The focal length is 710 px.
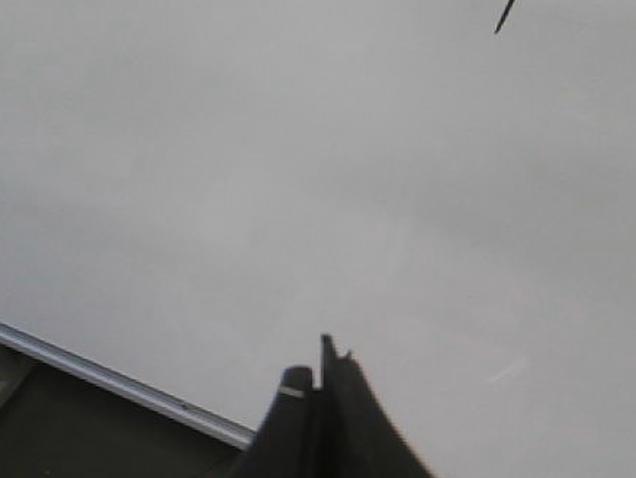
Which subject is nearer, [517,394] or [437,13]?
[437,13]

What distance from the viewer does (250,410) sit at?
497 mm

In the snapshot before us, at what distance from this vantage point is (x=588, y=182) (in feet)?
1.170

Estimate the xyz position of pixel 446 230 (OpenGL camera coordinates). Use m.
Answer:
(0.071, 0.005, -0.396)

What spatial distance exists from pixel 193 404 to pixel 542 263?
271 mm

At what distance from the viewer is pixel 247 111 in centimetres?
42.5

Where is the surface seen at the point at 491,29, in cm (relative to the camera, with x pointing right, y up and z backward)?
(8.6, 10.3, -35.3)

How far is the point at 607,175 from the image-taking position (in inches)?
13.86

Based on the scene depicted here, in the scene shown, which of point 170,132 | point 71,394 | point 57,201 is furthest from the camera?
point 71,394

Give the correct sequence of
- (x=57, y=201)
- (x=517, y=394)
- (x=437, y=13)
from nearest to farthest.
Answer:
(x=437, y=13), (x=517, y=394), (x=57, y=201)

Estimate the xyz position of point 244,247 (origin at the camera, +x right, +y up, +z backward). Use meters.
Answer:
(-0.047, -0.006, -0.456)

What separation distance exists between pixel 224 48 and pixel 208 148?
0.063 meters

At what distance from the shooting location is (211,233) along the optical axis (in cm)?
46.4

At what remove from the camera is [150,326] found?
512 millimetres

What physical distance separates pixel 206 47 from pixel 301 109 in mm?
70

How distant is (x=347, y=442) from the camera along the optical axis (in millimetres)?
88

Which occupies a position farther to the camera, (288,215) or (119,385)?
(119,385)

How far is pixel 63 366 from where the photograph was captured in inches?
21.94

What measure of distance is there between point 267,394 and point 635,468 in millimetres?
226

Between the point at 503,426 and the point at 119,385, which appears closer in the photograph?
the point at 503,426

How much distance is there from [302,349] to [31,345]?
239mm

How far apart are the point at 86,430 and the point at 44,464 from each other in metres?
0.084

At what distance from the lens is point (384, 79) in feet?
1.259
